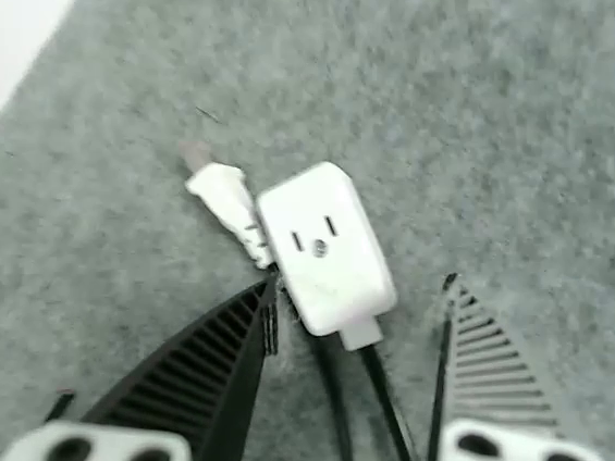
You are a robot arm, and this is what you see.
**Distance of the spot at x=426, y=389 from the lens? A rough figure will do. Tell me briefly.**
The camera depth at the spot at x=426, y=389 is 6 in.

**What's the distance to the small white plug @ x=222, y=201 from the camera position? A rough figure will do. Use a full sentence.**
Measured from the camera, the small white plug @ x=222, y=201 is 7 in away.

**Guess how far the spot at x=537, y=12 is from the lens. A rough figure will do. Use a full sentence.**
In this image, the depth of the spot at x=537, y=12 is roughly 6 in.

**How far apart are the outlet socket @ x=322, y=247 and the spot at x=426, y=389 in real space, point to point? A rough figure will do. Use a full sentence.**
From the outlet socket @ x=322, y=247 to the spot at x=426, y=389 it is 2 in.

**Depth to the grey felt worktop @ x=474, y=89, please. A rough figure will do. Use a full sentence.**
Judging by eye, the grey felt worktop @ x=474, y=89 is 6 in from the camera.

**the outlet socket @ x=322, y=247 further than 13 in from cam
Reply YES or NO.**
NO

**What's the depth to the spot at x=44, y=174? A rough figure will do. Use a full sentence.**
The camera is separated from the spot at x=44, y=174 by 8 in.

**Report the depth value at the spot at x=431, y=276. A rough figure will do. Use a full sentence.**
The estimated depth of the spot at x=431, y=276 from the camera is 6 in.

